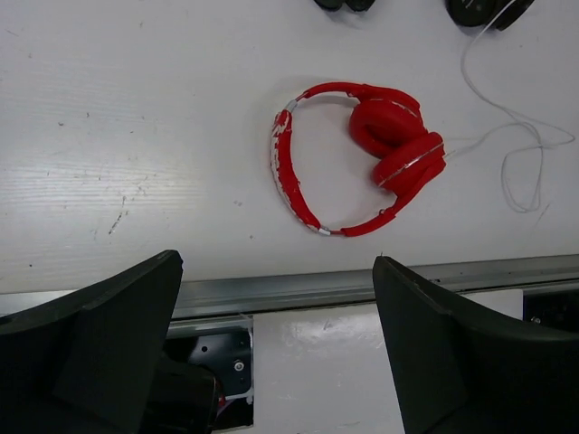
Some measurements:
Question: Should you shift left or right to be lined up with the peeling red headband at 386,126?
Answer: Right for the peeling red headband at 386,126.

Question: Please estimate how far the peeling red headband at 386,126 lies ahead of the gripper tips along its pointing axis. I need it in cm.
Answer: 24 cm ahead.

